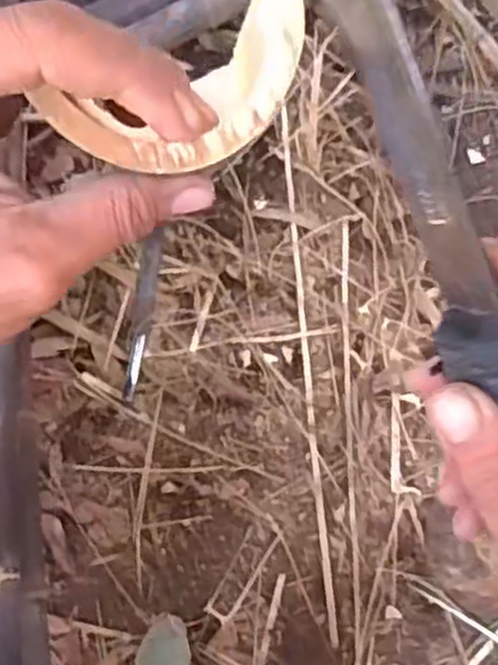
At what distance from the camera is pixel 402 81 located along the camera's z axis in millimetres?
1872

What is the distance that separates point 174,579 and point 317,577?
26.0 centimetres

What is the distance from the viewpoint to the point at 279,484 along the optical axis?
4.892 ft

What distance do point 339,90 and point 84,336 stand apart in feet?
2.535

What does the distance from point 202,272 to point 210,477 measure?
0.430m

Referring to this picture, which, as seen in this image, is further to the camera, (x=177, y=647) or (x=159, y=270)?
(x=159, y=270)

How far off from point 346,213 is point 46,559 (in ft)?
3.011

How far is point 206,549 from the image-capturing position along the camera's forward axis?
144.6cm

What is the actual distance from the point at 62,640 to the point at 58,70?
4.342 ft

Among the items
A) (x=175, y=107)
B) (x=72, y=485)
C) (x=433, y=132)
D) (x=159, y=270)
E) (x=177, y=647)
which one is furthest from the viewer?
(x=433, y=132)

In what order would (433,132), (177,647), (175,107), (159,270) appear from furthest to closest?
(433,132), (159,270), (177,647), (175,107)

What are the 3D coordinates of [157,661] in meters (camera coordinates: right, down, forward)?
(-0.157, 0.561, 1.328)

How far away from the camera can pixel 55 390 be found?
1548mm

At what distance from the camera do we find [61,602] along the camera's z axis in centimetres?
139.3

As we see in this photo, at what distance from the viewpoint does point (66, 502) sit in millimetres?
1472

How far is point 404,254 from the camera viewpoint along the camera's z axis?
5.625 feet

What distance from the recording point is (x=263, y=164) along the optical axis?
176.3cm

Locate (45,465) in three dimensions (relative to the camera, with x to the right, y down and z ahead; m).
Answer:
(-0.381, 0.249, 1.494)

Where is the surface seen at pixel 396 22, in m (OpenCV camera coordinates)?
(0.337, -0.704, 1.861)

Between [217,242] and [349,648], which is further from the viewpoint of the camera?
[217,242]

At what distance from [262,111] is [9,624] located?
101.3 centimetres

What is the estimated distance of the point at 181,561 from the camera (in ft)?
4.709
